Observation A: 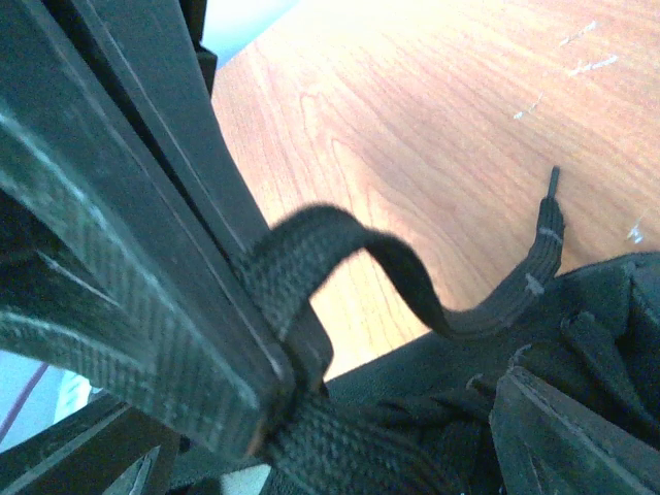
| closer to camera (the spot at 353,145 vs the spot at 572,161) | spot at 572,161 |
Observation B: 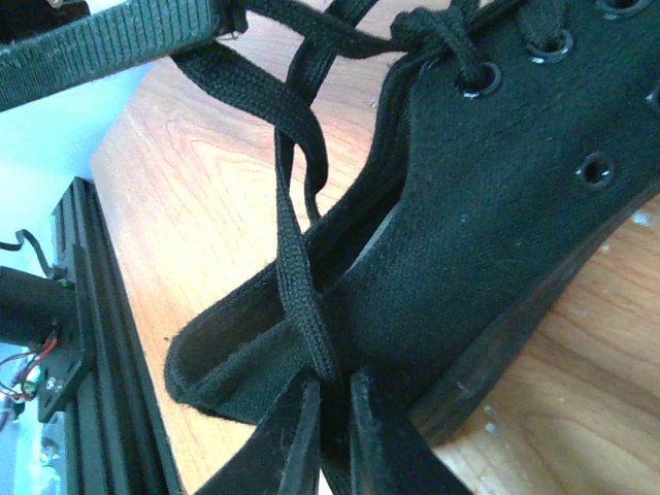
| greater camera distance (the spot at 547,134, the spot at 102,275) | spot at 102,275 |
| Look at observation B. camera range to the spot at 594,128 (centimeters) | 8.2 |
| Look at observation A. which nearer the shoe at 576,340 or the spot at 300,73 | shoe at 576,340 |
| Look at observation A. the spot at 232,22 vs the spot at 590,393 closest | spot at 590,393 |
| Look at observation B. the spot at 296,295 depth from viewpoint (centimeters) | 8.7 |
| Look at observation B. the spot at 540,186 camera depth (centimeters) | 8.3 |
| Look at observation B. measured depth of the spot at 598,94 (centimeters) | 8.2 |
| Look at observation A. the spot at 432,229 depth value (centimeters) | 20.8 |
